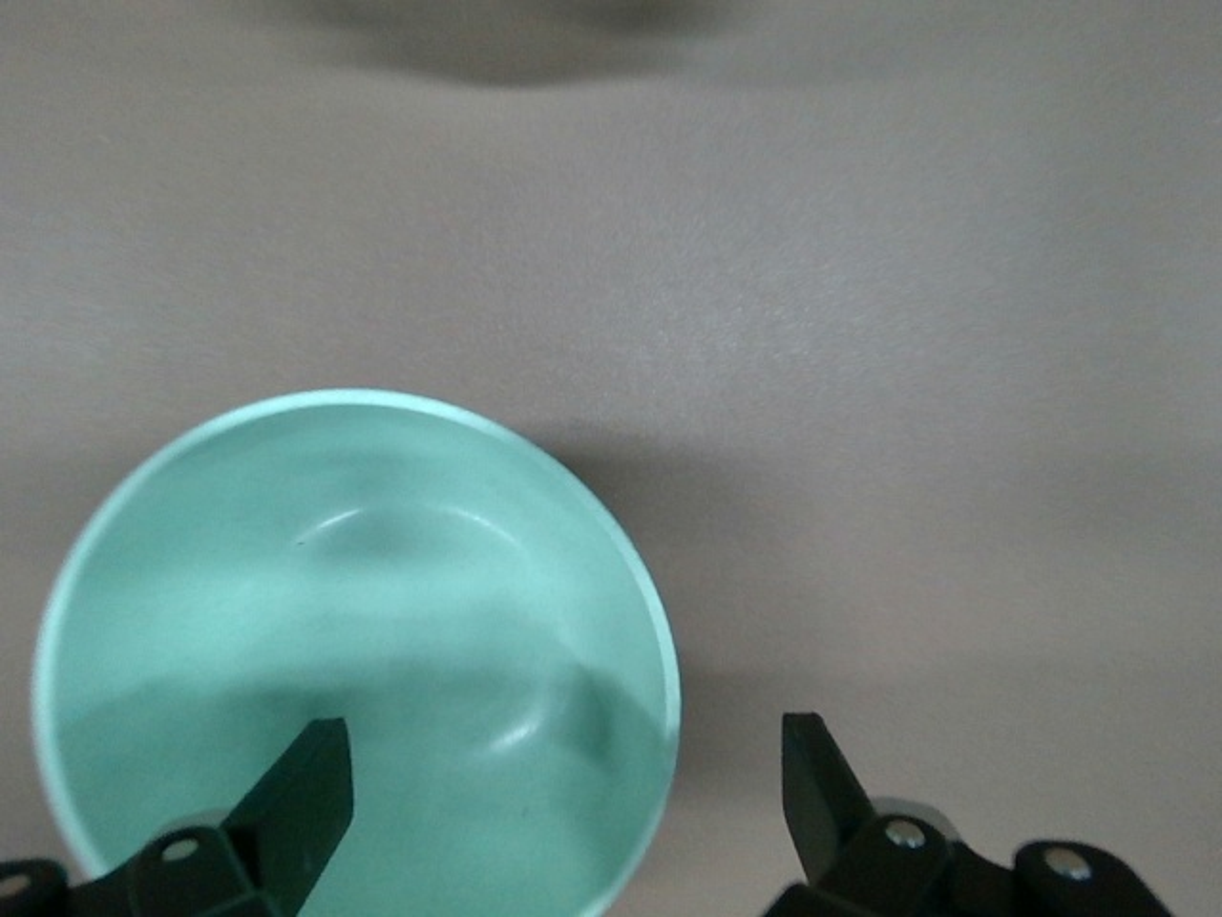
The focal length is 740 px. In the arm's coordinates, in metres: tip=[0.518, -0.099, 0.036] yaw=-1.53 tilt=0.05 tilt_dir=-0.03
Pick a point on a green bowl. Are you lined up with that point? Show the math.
Green bowl: pixel (361, 633)
Spot straight below the gripper: (573, 677)
Error right in the picture: about -0.057 m
Error up in the picture: about 0.012 m
Picture right, in the arm's axes = (cos(yaw), sin(yaw)) = (cos(-1.53), sin(-1.53)) = (0.041, -0.999)
Picture up, in the arm's axes = (-sin(yaw), cos(yaw)) = (0.999, 0.041)
Move = error right * picture right + error up * picture up = -0.057 * (0.041, -0.999) + 0.012 * (0.999, 0.041) = (0.010, 0.057) m
New position = tip + move = (0.518, -0.099) + (0.010, 0.057) = (0.528, -0.042) m
Distance to move = sqrt(0.010^2 + 0.057^2) = 0.058 m
Lined up (within 0.02 m)? 0.058 >= 0.02, so no
